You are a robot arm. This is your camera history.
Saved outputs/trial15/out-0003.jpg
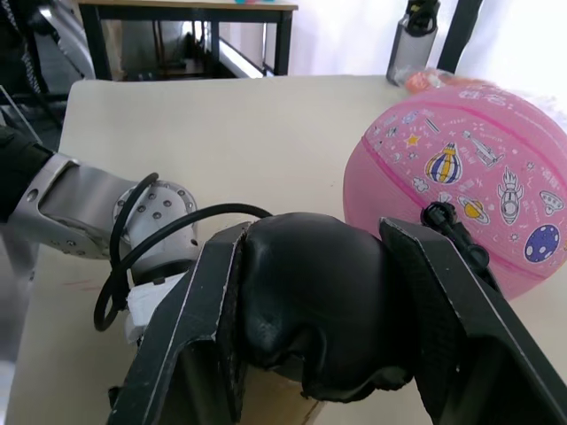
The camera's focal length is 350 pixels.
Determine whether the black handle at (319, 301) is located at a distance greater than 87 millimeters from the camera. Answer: no
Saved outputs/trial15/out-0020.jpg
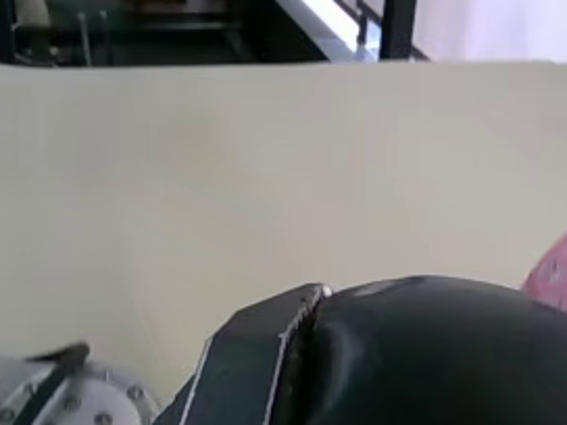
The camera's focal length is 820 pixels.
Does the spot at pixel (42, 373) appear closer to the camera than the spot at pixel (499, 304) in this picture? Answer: no
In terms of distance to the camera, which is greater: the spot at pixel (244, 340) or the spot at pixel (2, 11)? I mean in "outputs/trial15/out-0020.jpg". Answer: the spot at pixel (2, 11)
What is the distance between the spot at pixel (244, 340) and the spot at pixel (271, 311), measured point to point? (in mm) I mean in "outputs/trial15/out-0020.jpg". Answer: 7 millimeters
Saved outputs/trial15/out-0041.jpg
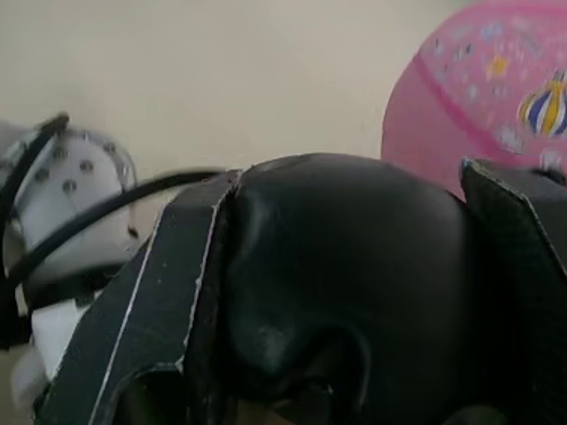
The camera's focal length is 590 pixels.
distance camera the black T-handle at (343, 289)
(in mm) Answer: 66 millimeters
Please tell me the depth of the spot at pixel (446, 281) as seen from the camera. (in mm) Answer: 69 millimeters
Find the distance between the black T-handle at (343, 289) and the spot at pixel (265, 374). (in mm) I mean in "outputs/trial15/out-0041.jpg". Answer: 12 millimeters
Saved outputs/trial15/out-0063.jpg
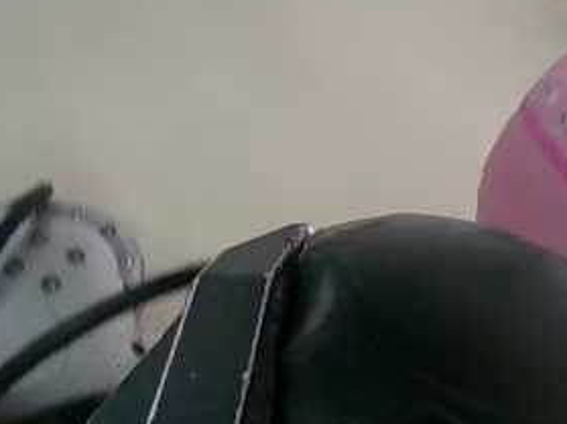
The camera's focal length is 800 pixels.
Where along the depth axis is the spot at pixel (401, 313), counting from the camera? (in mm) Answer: 68 millimeters
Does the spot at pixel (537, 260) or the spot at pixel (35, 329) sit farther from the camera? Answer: the spot at pixel (35, 329)
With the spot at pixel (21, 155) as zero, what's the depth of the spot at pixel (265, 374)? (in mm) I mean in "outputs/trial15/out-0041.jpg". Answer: -166 millimeters
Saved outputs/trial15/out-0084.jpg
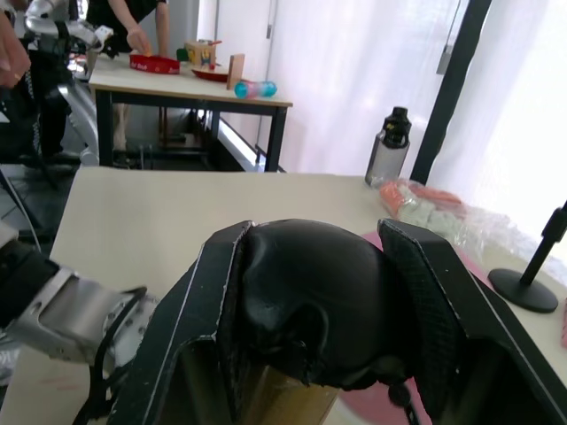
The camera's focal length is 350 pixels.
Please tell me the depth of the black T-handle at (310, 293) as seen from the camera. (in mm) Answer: 65 millimeters
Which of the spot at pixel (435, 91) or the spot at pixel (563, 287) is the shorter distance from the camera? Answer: the spot at pixel (563, 287)
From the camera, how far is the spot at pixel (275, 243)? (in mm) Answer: 75 millimeters
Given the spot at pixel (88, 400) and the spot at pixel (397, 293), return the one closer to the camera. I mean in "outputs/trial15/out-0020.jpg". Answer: the spot at pixel (397, 293)
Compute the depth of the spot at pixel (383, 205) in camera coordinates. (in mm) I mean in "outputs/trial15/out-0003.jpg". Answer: 231 millimeters
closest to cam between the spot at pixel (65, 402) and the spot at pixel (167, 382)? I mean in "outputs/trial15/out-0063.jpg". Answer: the spot at pixel (167, 382)
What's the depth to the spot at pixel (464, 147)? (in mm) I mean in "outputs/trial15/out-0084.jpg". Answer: 925 millimeters
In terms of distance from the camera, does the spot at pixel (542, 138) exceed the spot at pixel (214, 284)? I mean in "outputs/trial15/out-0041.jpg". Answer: yes
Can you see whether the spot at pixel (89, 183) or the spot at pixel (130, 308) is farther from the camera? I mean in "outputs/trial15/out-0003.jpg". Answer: the spot at pixel (89, 183)
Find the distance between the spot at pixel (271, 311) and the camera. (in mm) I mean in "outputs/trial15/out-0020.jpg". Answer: 83 millimeters
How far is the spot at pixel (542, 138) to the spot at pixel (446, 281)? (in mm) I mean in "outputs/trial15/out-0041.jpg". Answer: 164 millimeters
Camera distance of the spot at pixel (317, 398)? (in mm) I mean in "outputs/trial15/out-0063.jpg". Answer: 67 millimeters
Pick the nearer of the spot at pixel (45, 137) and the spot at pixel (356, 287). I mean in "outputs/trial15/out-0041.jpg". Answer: the spot at pixel (356, 287)
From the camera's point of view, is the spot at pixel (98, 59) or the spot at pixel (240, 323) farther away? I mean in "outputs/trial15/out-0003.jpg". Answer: the spot at pixel (98, 59)
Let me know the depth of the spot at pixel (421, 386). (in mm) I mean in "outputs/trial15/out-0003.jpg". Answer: 69 millimeters
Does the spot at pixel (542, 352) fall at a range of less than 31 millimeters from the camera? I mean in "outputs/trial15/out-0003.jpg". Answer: no
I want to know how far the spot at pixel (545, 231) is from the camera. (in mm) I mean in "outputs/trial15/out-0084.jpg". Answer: 510 millimeters
